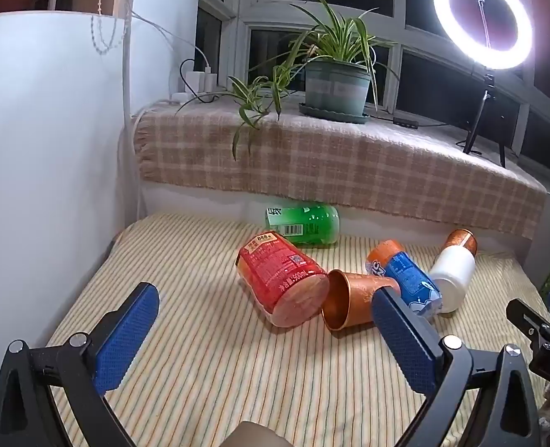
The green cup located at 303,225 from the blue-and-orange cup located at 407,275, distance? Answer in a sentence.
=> Taking depth into account, the green cup located at 303,225 and the blue-and-orange cup located at 407,275 are 18.1 centimetres apart.
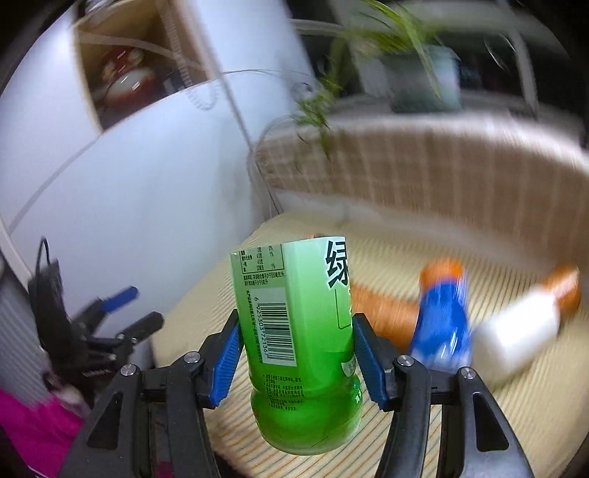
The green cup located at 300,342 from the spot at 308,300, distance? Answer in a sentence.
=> Taking depth into account, the green cup located at 300,342 and the spot at 308,300 are 1.7 centimetres apart.
